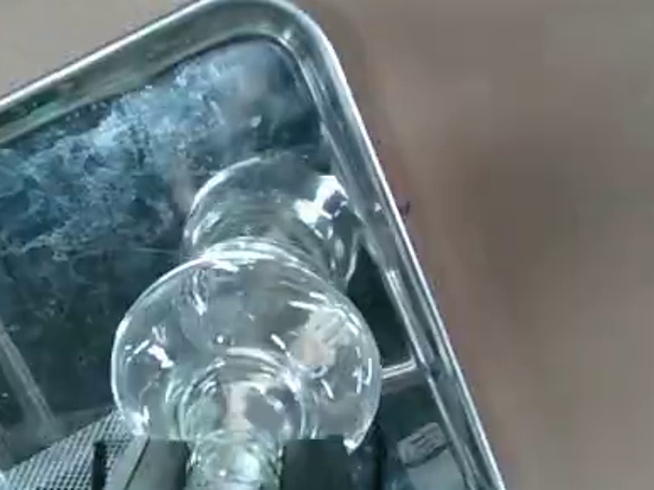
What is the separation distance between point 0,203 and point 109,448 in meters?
0.104

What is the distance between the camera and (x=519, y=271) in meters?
0.237

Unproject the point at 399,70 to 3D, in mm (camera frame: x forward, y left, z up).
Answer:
(213, -23, 56)

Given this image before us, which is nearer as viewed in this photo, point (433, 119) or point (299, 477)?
point (299, 477)

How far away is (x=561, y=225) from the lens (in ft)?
0.760

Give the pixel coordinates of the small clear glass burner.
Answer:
[247, 340]

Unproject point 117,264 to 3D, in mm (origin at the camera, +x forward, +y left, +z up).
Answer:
(234, 77, -7)

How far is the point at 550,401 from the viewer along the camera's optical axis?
0.256 m

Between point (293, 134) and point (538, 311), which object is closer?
point (293, 134)

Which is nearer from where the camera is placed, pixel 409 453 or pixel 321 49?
pixel 321 49

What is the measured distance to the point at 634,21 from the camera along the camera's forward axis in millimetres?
210

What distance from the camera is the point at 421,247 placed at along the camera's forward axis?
23.3cm

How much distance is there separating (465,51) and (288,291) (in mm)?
107

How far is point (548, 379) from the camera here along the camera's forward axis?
9.96 inches

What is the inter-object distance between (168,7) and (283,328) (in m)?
0.117

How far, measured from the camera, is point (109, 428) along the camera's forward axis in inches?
9.93

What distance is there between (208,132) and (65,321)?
0.305 ft

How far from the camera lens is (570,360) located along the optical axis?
250mm
